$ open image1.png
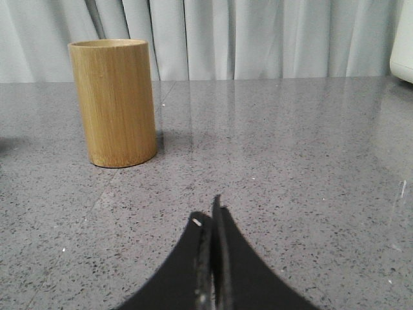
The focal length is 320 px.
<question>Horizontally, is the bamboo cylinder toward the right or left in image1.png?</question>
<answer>left</answer>
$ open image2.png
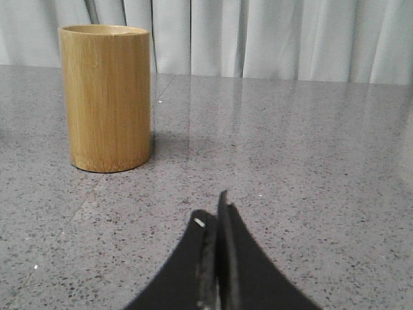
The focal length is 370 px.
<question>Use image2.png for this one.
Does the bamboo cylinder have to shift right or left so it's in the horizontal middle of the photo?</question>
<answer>right</answer>
